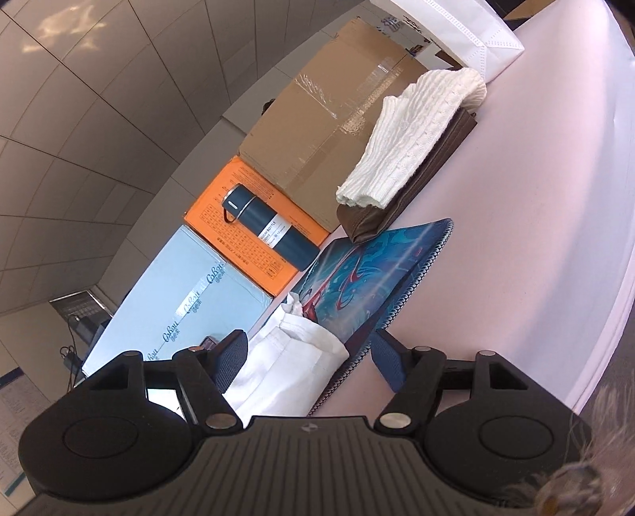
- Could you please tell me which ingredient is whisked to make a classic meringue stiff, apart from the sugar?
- Egg whites
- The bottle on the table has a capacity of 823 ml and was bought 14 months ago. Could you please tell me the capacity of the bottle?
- The bottle has a capacity of 823 ml.
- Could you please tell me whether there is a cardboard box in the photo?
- Yes, there is.
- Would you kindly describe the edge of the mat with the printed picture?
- Its edge has a row of contrasting light and dark stitching.
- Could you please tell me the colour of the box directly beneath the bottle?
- Orange
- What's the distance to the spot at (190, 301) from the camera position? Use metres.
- 0.630 metres
